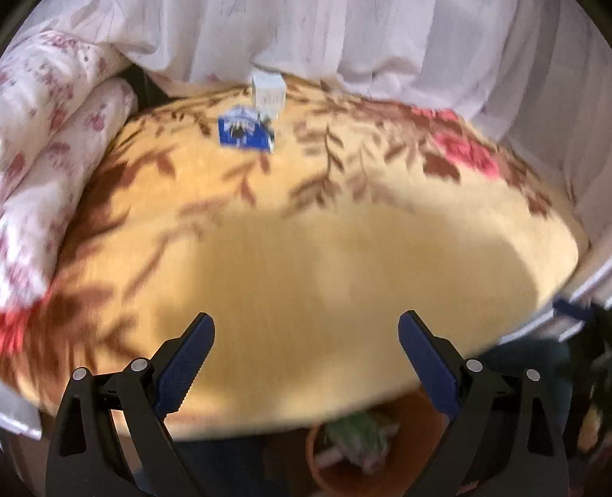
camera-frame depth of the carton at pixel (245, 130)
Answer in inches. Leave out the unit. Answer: 11.5
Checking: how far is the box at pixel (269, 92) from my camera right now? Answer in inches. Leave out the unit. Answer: 15.1
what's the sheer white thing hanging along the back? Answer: a curtain or bed net
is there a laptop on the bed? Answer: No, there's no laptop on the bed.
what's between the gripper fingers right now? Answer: nothing, it's empty
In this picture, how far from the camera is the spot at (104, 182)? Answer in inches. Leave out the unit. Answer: 10.4
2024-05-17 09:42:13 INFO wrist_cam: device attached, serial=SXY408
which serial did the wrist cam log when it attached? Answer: The wrist cam logged serial SXY408.
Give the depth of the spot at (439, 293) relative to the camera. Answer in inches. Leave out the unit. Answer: 7.3
